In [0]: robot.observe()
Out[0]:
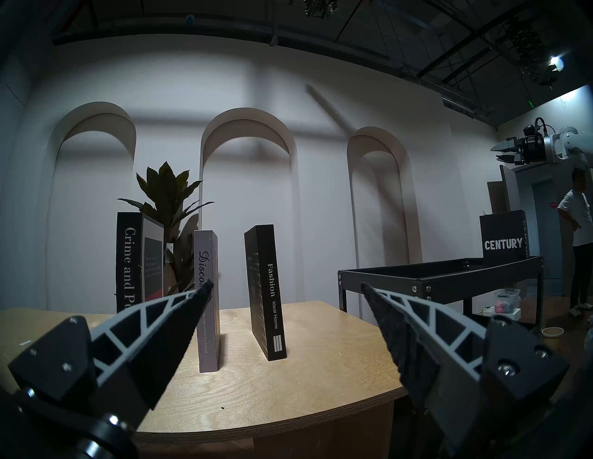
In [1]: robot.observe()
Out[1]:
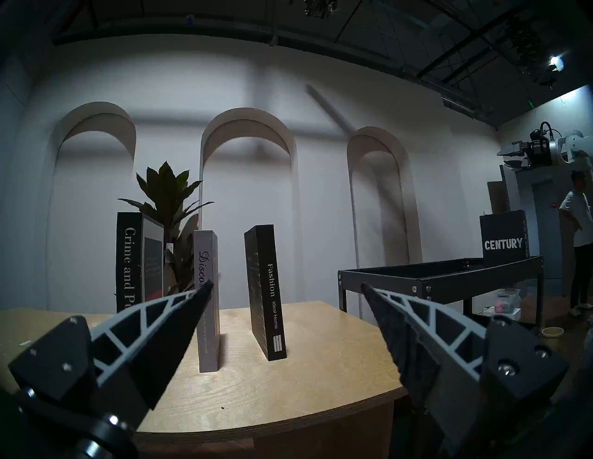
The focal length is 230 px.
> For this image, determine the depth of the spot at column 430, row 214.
I'd estimate 2.27 metres.
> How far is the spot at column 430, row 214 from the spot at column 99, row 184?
The distance is about 3.10 metres.
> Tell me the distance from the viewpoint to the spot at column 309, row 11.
Somewhere near 0.99 metres.
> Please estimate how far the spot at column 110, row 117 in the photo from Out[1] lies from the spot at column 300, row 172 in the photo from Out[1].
roughly 1.72 metres
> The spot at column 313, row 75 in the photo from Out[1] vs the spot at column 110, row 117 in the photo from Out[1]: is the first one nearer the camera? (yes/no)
no
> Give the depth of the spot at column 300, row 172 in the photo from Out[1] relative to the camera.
Roughly 1.91 metres.
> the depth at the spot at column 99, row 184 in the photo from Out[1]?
The camera is 1.59 metres from the spot at column 99, row 184 in the photo from Out[1].
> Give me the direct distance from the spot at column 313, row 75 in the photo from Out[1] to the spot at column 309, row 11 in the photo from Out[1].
That's roughly 1.17 metres.
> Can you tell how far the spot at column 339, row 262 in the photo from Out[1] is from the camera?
1.90 metres from the camera.
